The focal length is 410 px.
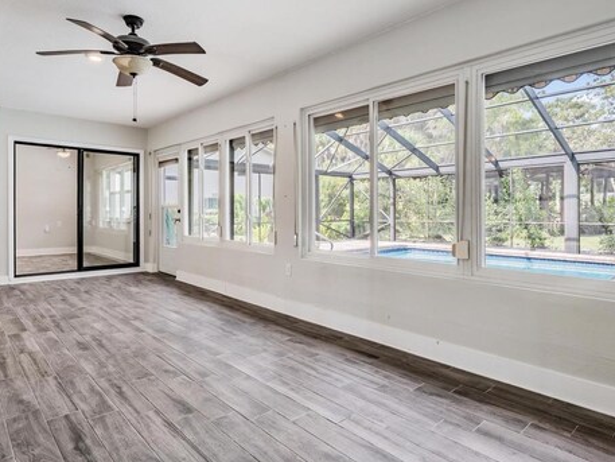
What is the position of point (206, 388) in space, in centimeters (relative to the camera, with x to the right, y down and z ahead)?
(-65, 101, 260)

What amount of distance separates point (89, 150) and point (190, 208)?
6.59 feet

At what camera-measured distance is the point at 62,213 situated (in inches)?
285

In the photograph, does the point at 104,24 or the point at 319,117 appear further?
the point at 319,117

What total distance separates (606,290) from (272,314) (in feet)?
9.67

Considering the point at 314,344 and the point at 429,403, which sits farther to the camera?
the point at 314,344

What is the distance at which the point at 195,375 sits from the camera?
9.18 ft

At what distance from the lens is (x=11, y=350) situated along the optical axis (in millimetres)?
3206

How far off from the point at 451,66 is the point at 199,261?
423 cm

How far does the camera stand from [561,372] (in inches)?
99.0

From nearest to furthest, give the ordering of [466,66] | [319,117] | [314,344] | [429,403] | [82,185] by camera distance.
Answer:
1. [429,403]
2. [466,66]
3. [314,344]
4. [319,117]
5. [82,185]

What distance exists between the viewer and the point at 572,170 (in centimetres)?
256

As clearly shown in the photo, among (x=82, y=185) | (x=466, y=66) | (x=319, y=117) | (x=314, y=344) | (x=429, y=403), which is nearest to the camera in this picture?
(x=429, y=403)

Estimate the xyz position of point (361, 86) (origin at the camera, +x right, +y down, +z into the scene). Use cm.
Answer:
(47, -128, 360)

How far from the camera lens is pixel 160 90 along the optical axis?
16.2ft

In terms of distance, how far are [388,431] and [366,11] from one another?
2.84 metres

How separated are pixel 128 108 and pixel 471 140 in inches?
192

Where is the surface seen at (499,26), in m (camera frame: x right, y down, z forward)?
(1.28, -1.36, 2.72)

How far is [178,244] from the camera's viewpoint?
21.3 feet

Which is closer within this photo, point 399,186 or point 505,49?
point 505,49

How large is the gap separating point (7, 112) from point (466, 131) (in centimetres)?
625

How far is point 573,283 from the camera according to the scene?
250 cm

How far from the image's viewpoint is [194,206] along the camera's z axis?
6.22m
